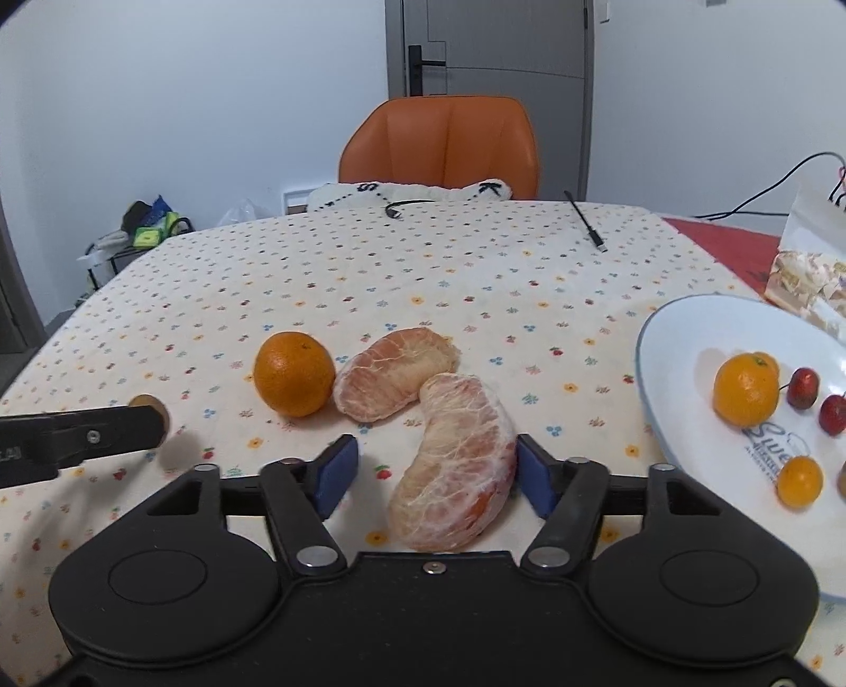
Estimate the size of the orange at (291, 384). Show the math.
True size ≈ 4.0 cm
Edges: (285, 415), (302, 333)
Apparent size = √((302 - 285)² + (415 - 333)²) = 84 px
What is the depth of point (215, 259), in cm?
37.7
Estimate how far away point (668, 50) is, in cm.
80.7
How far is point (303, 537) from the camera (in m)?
0.061
